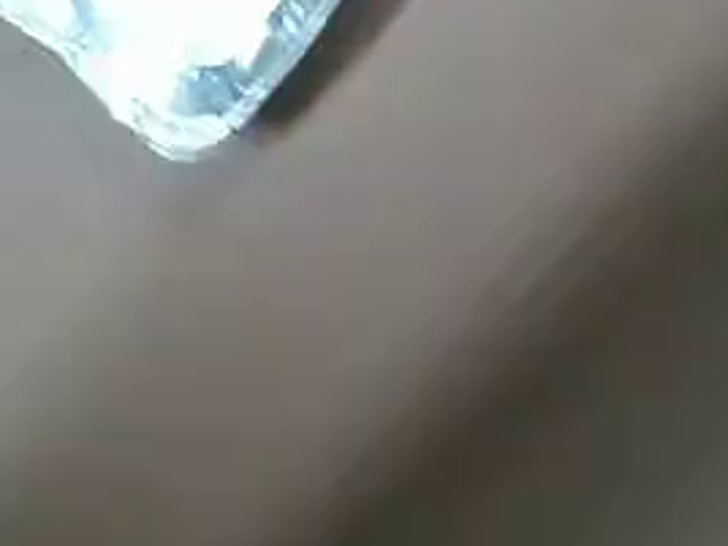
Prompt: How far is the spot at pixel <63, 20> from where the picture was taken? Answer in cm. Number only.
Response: 44.0

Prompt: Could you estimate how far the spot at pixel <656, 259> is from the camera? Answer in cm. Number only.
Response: 46.8

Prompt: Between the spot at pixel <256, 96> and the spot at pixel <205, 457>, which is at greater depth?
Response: spot at pixel <205, 457>

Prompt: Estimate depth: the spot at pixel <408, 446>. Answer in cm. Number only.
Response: 52.0

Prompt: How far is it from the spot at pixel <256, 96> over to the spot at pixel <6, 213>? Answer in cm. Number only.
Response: 15.5

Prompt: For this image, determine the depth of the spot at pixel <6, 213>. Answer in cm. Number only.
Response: 51.7

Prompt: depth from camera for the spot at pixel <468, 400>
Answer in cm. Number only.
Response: 50.7

